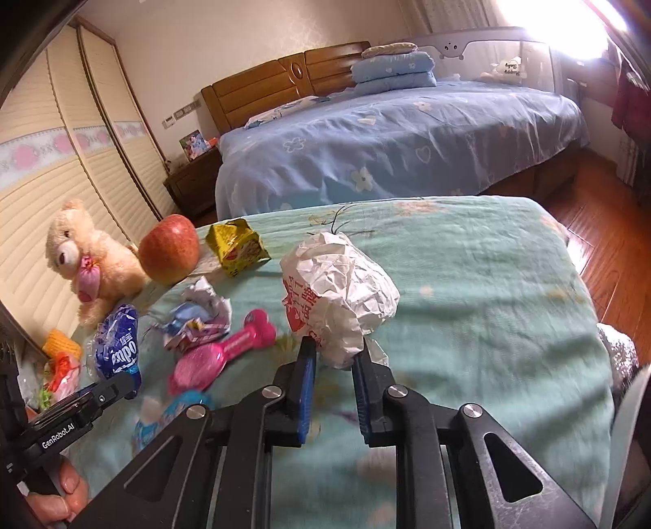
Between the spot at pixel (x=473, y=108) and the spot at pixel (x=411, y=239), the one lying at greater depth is the spot at pixel (x=473, y=108).
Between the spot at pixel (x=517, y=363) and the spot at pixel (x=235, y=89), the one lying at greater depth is the spot at pixel (x=235, y=89).
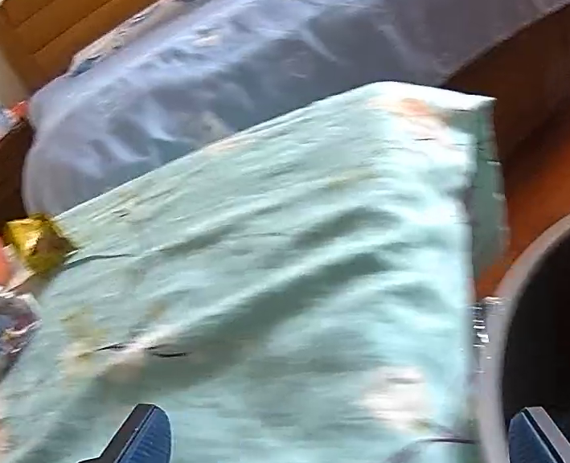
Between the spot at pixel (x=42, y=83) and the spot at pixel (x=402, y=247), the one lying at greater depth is the spot at pixel (x=42, y=83).
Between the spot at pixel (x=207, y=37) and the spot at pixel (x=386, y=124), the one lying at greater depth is the spot at pixel (x=207, y=37).
